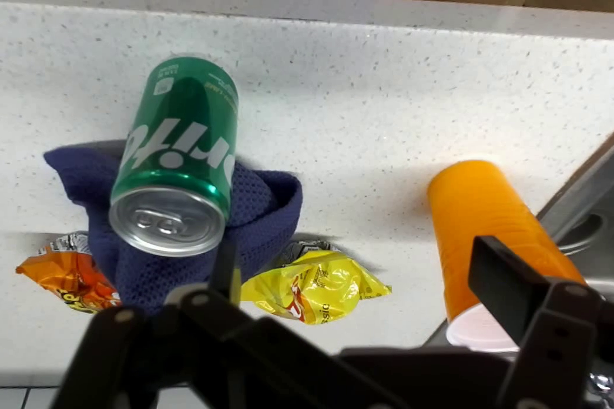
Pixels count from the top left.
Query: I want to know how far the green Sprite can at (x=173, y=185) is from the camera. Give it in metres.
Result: 0.189
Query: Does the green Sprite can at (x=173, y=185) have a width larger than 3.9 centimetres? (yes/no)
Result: Yes
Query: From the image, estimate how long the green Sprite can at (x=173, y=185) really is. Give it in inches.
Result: 4.4
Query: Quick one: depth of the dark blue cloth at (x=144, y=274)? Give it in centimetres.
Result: 29.6
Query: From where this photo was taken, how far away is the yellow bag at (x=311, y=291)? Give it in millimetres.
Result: 413
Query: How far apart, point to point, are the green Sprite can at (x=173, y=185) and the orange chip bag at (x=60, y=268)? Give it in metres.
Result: 0.225
